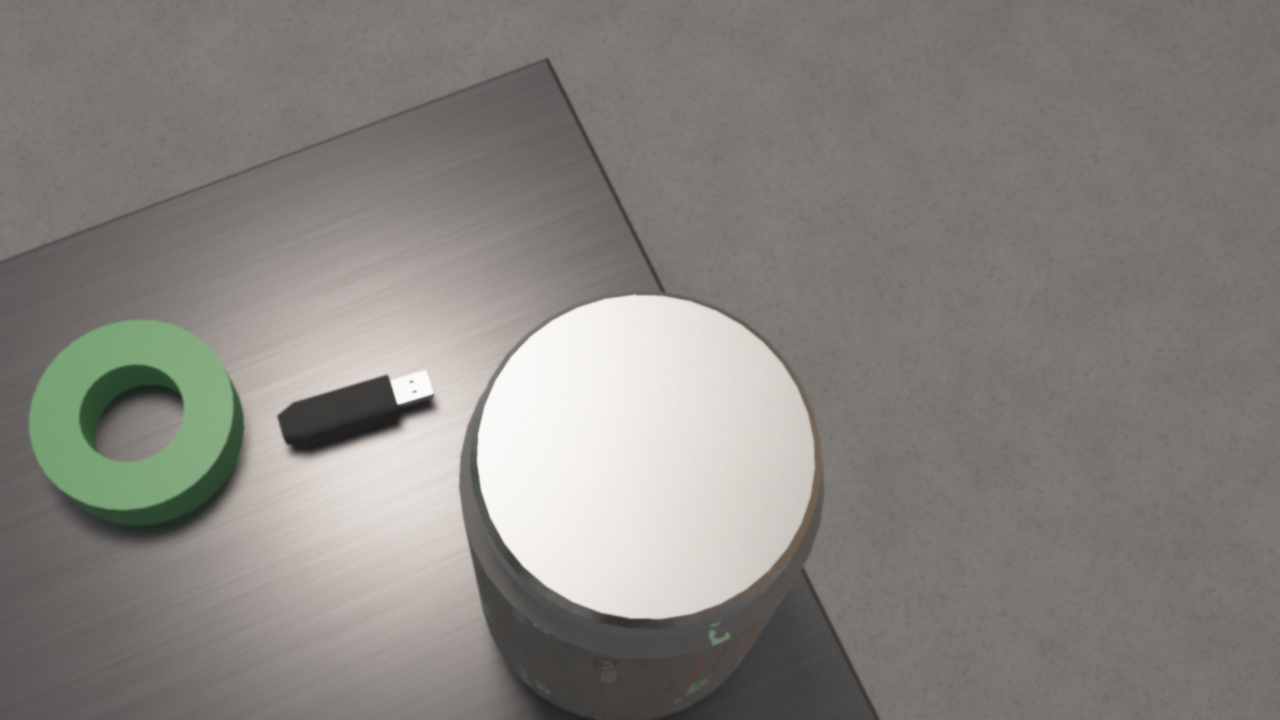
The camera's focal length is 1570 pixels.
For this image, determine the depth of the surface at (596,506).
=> 36 cm
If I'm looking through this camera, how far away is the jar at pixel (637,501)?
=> 36 cm
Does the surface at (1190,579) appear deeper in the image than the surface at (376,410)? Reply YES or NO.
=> YES
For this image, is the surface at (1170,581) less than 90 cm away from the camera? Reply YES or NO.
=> NO
